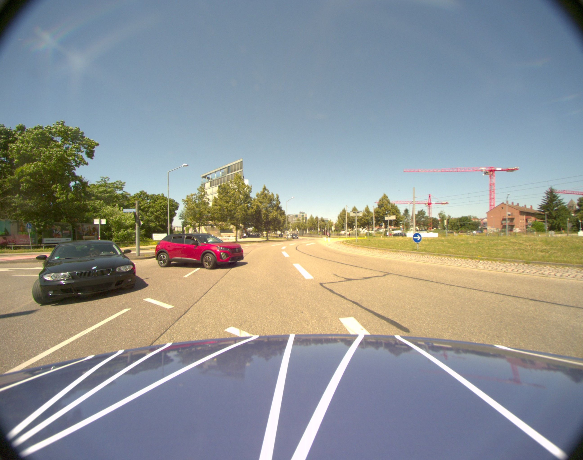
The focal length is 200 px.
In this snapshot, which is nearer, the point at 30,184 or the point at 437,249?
the point at 437,249

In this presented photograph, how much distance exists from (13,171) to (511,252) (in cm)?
4481

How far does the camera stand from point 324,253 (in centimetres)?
1403

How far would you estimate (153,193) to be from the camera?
78.2 metres

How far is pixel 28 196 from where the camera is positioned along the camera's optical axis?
24102 mm

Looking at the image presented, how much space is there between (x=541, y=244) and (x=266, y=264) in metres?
18.2

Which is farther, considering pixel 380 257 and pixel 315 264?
pixel 380 257

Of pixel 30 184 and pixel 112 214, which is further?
pixel 112 214

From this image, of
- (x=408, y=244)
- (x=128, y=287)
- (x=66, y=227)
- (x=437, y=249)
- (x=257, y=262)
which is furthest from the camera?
(x=66, y=227)

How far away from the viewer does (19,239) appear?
22123 mm

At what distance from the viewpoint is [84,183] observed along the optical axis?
78.2 ft

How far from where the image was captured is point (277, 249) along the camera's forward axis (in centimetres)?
1891

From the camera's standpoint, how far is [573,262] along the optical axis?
7.12m

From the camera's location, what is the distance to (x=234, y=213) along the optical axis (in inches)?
1409

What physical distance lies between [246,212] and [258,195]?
10847 mm

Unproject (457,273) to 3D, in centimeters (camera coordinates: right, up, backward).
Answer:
(580, -145, -722)

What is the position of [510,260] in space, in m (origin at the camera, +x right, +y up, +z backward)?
(8.60, -1.11, -8.09)

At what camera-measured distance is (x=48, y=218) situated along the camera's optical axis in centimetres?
2416

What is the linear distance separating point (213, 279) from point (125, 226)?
38354 millimetres

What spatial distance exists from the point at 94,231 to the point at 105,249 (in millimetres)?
35428

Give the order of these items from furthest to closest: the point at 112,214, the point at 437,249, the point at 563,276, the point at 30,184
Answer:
the point at 112,214 → the point at 30,184 → the point at 437,249 → the point at 563,276

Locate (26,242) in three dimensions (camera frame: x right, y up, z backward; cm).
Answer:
(-2965, -108, -2278)

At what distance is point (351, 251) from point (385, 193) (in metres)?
65.6
